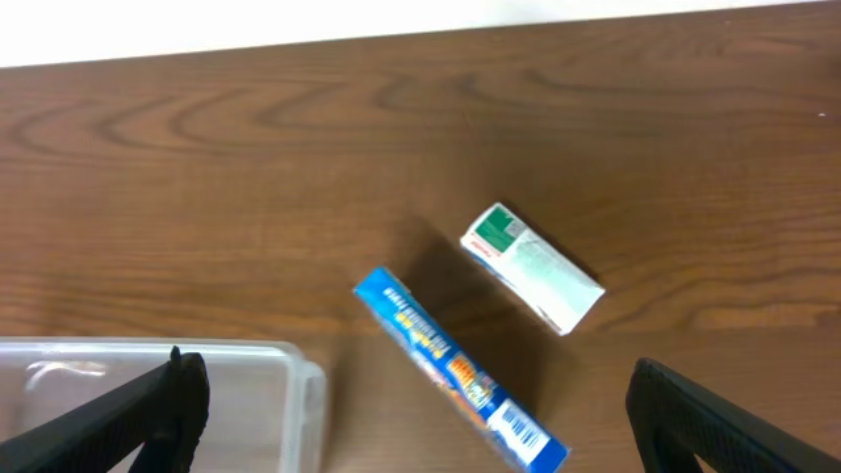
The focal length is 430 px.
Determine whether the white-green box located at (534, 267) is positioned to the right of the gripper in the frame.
Yes
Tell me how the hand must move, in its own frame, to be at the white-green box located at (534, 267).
Right by 9.8 centimetres; down by 10.4 centimetres; forward by 24.7 centimetres
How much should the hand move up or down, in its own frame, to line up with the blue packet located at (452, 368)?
Down by 12.0 centimetres
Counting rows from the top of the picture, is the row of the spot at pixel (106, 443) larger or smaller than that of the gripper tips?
Larger
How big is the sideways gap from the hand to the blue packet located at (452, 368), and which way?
Right by 2.2 centimetres
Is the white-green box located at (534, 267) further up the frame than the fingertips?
Yes
